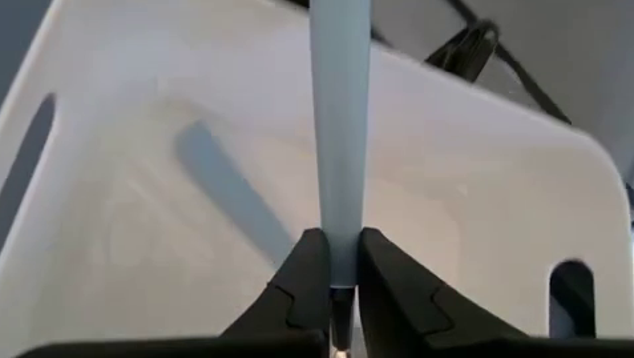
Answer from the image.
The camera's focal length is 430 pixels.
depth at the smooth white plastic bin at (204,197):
6.9 in
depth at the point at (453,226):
8.5 in
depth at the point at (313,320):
2.6 in
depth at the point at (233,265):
6.8 in
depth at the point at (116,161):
6.5 in
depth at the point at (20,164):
6.1 in
